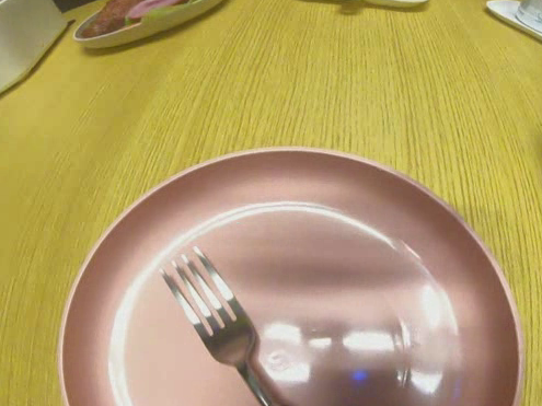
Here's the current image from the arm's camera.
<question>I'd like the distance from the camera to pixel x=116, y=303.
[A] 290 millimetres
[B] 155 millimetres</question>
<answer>B</answer>
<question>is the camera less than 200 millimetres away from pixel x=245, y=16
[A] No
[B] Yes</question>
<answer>A</answer>
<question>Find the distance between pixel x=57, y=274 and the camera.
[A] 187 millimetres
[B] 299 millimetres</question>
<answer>A</answer>
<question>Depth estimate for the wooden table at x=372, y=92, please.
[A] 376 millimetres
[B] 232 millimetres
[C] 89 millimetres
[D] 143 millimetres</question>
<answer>B</answer>
